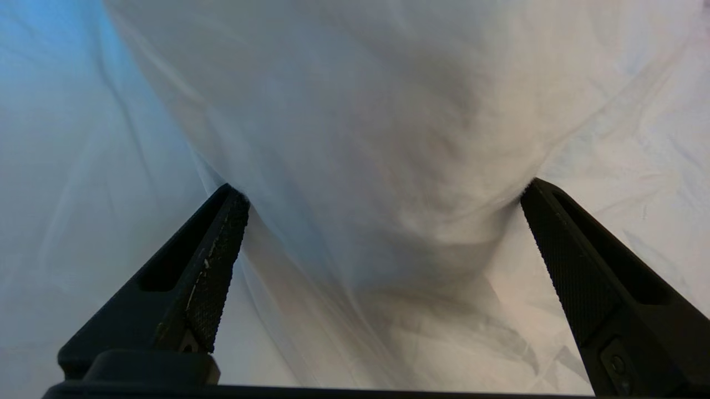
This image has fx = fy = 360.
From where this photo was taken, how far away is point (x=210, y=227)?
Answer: ~98 millimetres
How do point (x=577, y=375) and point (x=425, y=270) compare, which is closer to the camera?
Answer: point (x=425, y=270)
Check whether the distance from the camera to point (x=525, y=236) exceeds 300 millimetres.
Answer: no
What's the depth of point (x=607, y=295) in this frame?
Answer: ~81 millimetres
